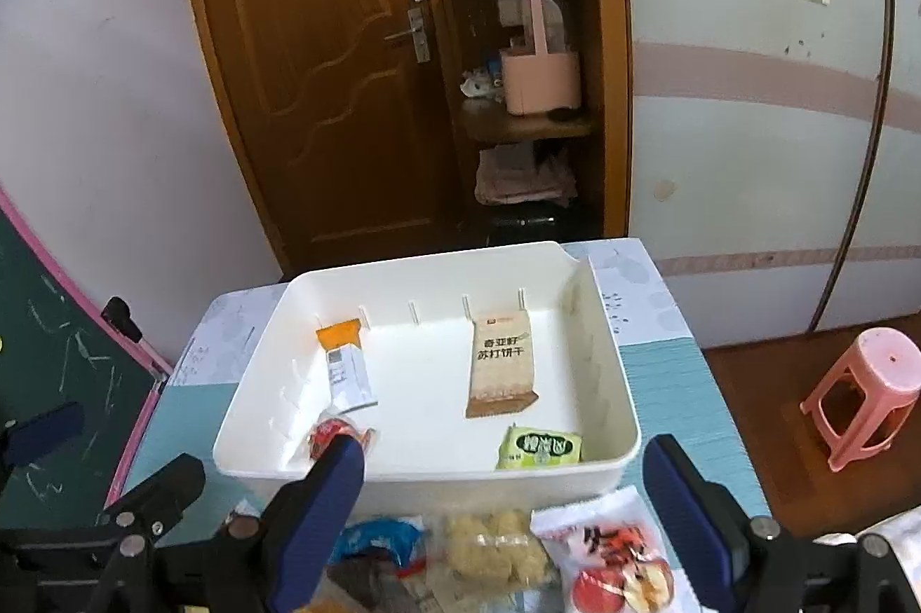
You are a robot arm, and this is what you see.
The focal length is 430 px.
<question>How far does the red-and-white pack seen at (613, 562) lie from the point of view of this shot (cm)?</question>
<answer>22.5 centimetres</answer>
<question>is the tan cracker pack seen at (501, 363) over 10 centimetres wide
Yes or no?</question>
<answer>No</answer>
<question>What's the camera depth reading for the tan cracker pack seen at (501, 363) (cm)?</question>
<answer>40.2 centimetres</answer>
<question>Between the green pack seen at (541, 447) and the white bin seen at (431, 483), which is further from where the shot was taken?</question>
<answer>The green pack</answer>
